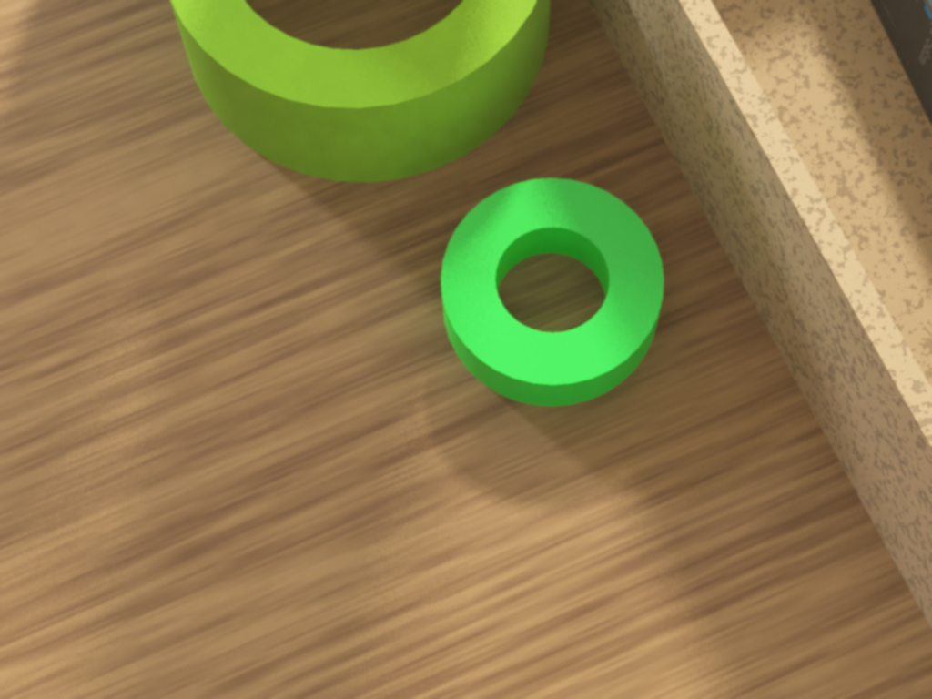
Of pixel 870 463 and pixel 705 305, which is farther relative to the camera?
pixel 705 305

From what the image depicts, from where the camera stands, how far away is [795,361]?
55.2 centimetres

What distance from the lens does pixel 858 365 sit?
1.640 ft

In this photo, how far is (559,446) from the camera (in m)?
0.55

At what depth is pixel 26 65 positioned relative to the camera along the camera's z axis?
59.8cm

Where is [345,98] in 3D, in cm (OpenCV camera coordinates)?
(-3.3, -6.9, 53.8)

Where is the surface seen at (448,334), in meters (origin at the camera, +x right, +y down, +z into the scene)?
(-0.005, -0.004, 0.564)

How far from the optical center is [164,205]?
22.87 inches

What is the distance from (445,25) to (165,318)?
11.7 centimetres

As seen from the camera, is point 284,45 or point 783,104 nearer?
point 284,45

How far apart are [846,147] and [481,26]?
11.7 cm

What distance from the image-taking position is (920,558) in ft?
1.70

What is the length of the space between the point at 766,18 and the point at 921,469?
0.559 ft

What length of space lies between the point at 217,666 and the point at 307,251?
124mm

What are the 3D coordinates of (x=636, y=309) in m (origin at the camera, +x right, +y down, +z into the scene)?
(0.047, -0.011, 0.547)

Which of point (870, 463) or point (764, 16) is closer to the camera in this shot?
point (870, 463)

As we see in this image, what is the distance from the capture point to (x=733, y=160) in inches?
20.84

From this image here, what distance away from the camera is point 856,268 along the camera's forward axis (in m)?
0.49

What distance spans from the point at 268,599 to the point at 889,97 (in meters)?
0.23

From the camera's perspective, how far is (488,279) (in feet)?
1.81

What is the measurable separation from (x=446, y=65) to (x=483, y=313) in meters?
0.07
